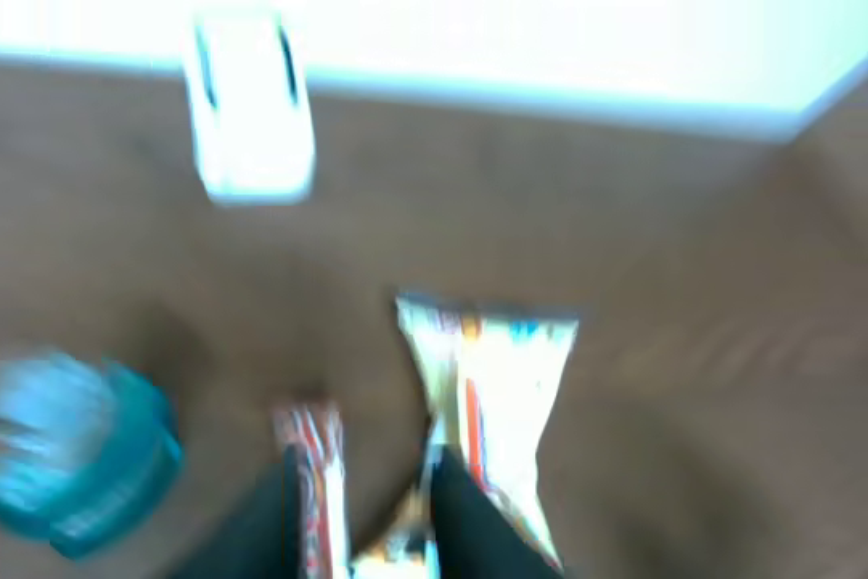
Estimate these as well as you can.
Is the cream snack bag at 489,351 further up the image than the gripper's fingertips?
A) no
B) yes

B

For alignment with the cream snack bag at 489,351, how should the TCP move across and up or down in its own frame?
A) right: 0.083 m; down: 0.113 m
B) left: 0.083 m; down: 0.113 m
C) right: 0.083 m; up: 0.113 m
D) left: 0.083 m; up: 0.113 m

A

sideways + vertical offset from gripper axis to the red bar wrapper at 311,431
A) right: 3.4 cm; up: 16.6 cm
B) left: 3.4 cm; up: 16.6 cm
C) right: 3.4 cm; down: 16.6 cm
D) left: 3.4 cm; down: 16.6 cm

D

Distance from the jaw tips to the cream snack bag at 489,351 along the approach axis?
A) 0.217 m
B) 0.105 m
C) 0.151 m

A

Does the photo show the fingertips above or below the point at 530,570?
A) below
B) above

B

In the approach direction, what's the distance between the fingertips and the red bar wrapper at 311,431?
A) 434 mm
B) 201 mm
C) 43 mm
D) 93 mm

B

